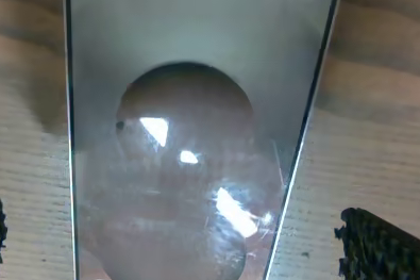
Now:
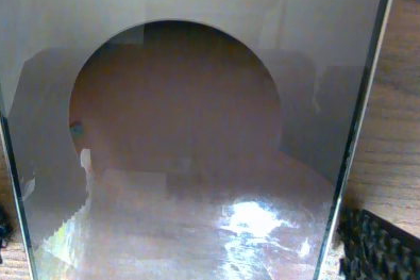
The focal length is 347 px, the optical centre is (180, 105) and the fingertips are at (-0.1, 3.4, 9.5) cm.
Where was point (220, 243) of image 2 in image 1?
[209, 210]
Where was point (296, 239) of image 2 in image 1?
[261, 210]
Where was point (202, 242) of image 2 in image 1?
[197, 209]
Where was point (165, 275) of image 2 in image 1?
[169, 234]
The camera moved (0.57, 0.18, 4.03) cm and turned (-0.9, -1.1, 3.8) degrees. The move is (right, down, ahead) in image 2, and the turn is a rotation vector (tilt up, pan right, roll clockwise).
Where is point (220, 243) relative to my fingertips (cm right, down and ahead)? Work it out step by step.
In image 1: (209, 210)
Lens distortion: small
Corrected for the turn = (209, 210) rotated by (0.9, 1.1, -3.8) degrees = (222, 202)
Disparity in y = 202 − 243 = -41 px
Pixels from centre = 202 − 105 = 97 px
Depth = (focal length × move down − pixels from centre × move ahead) ÷ disparity = (347 × 0.18 − 97 × 4.03) ÷ (-41) = (62.46 − 390.91) ÷ (-41) = -328.45 ÷ (-41) = 8.0 cm
Right of the camera = (x − centre x) × depth ÷ focal length = (220 − 180) × 8.0 ÷ 347 = 0.9 cm
Down from the camera = (y − centre y) × depth ÷ focal length = (243 − 105) × 8.0 ÷ 347 = 3.2 cm
Offset = (right, down, depth) − fingertips = (0.9, 3.2, 8.0) − (-0.1, 3.4, 9.5) = (1.0, -0.2, -1.5) cm
Between the fingers? yes
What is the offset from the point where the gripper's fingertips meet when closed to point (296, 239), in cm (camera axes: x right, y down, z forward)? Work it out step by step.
In image 1: (261, 210)
Lens distortion: small
Corrected for the turn = (261, 210) rotated by (0.9, 1.1, -3.8) degrees = (274, 199)
Disparity in y = 199 − 239 = -40 px
Pixels from centre = 199 − 105 = 94 px
Depth = (focal length × move down − pixels from centre × move ahead) ÷ disparity = (347 × 0.18 − 94 × 4.03) ÷ (-40) = (62.46 − 378.82) ÷ (-40) = -316.36 ÷ (-40) = 7.9 cm
Right of the camera = (x − centre x) × depth ÷ focal length = (296 − 180) × 7.9 ÷ 347 = 2.6 cm
Down from the camera = (y − centre y) × depth ÷ focal length = (239 − 105) × 7.9 ÷ 347 = 3.1 cm
Offset = (right, down, depth) − fingertips = (2.6, 3.1, 7.9) − (-0.1, 3.4, 9.5) = (2.7, -0.3, -1.6) cm
Between the fingers? maybe
